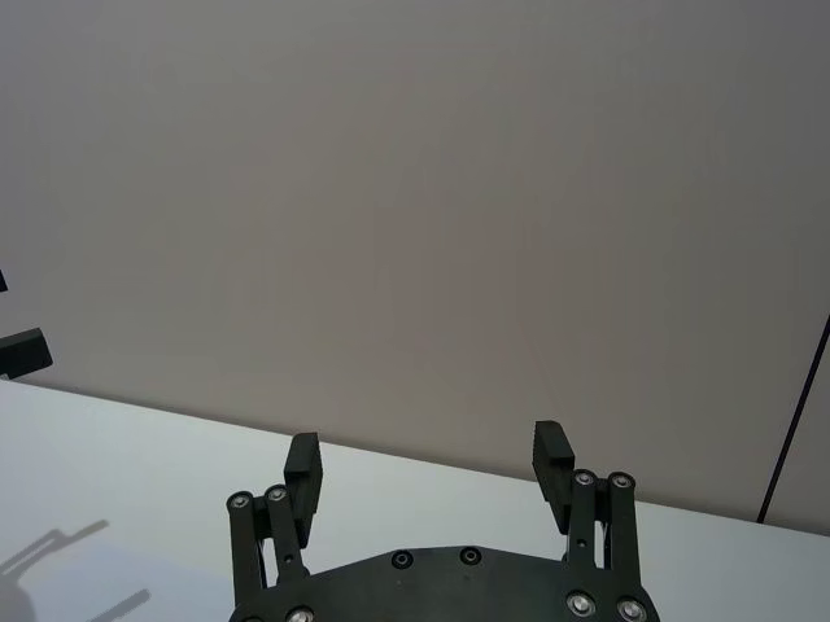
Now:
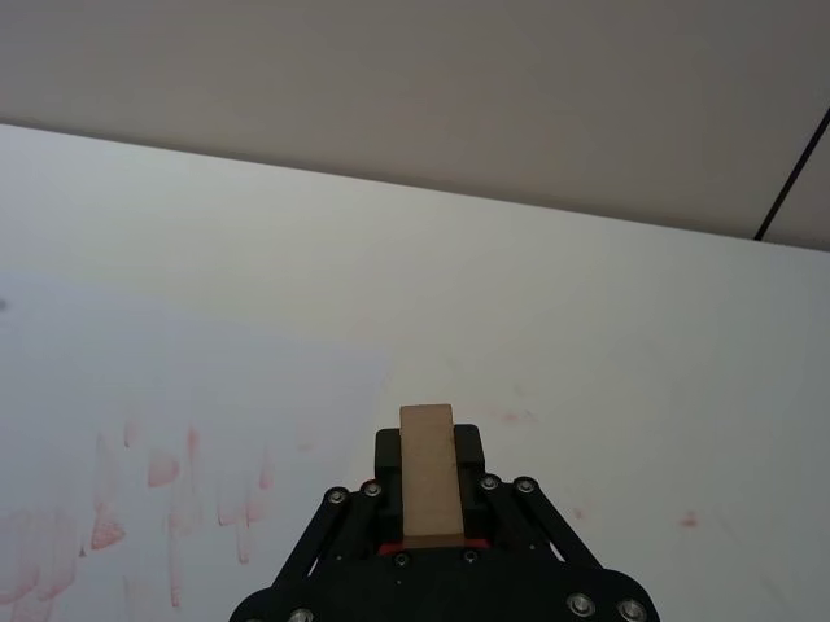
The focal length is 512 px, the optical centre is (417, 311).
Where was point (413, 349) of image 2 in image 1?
out of view
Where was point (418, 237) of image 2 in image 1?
[472, 524]
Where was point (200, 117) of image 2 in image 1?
[287, 407]
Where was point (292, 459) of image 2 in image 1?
out of view
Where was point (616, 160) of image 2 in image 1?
[626, 456]
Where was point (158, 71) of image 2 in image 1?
[261, 375]
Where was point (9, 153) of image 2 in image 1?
[134, 438]
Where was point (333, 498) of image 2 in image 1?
on the gripper
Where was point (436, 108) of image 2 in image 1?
[481, 413]
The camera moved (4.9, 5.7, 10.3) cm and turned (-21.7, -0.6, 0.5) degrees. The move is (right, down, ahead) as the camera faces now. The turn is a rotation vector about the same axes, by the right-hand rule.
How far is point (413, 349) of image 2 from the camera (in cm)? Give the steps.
Match in image 1: out of view, so can't triangulate
Depth by eye ~ 28.2 cm
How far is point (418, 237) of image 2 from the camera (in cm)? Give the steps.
Match in image 1: (472, 524)
Lens distortion: small
Without the rotation = (472, 524) rotated by (21.7, 0.6, -0.5) degrees = (474, 319)
Parallax in y = 319 - 237 = 82 px
Pixels from centre = 319 - 311 = 8 px
Depth = (focal length * move down - pixels from centre * move ahead) / parallax = (512 * 5.7 - 8 * 10.3) / 82 = (2918.4 - 82.4) / 82 = 2836 / 82 = 34.6 cm
